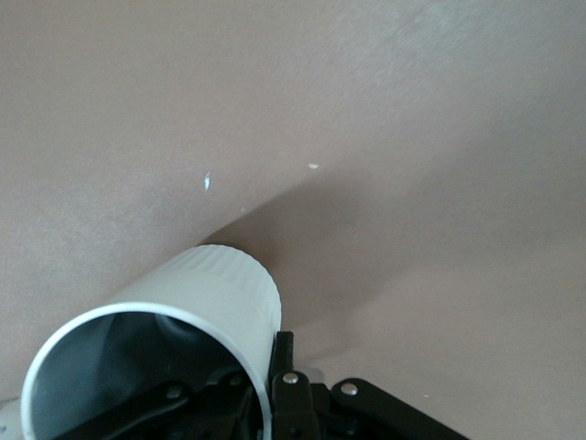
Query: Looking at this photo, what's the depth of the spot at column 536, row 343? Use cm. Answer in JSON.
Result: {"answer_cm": 22.2}
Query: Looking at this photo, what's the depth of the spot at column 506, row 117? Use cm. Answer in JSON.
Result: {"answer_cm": 19.0}
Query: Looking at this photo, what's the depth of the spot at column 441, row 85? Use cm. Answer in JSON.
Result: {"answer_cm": 18.8}
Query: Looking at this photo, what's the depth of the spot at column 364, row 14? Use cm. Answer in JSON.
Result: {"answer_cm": 18.1}
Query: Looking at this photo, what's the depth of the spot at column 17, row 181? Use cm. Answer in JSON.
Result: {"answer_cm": 21.4}
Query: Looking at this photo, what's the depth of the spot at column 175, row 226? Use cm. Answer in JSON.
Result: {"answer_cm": 21.6}
